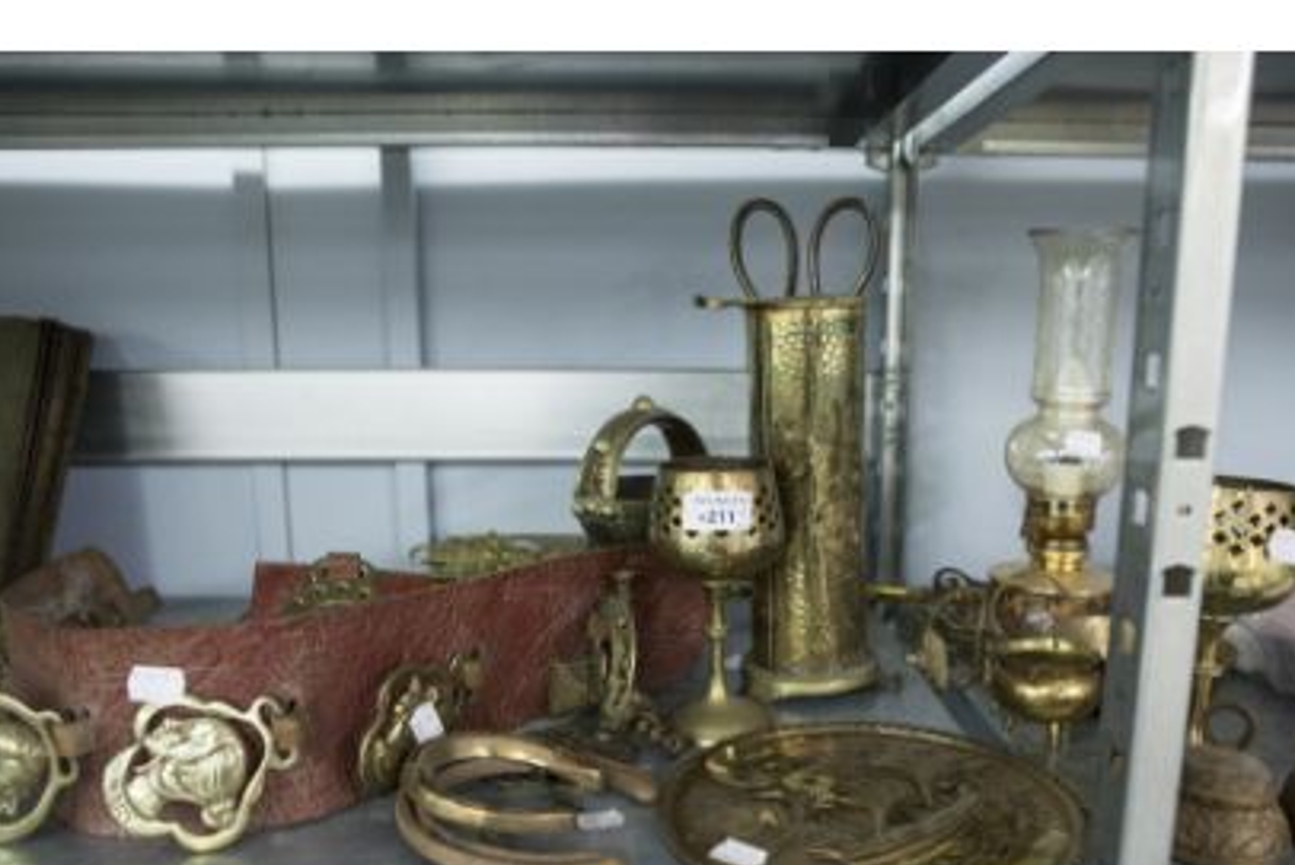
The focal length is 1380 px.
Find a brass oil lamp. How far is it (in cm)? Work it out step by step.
Pixel: (1063, 489)
Opposite edges: (1050, 751), (1082, 234)
Size in the image = √((1082 - 1050)² + (751 - 234)²) = 518 px
True size ≈ 33.3 cm
Depth = focal length · true size / size in the image = 1380 · 33.3 / 518 = 88.7 cm
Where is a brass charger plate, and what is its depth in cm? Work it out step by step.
Pixel: (872, 825)
Opposite edges: (661, 809), (1079, 841)
Size in the image = √((1079 - 661)² + (841 - 809)²) = 419 px
True size ≈ 21.4 cm
Depth = focal length · true size / size in the image = 1380 · 21.4 / 419 = 70.5 cm
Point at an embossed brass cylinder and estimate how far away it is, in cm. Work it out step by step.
Pixel: (811, 496)
Opposite edges: (808, 298), (814, 694)
Size in the image = √((814 - 808)² + (694 - 298)²) = 396 px
True size ≈ 24.1 cm
Depth = focal length · true size / size in the image = 1380 · 24.1 / 396 = 84.0 cm
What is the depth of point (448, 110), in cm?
103.9
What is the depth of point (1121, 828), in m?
0.611
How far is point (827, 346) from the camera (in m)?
0.815
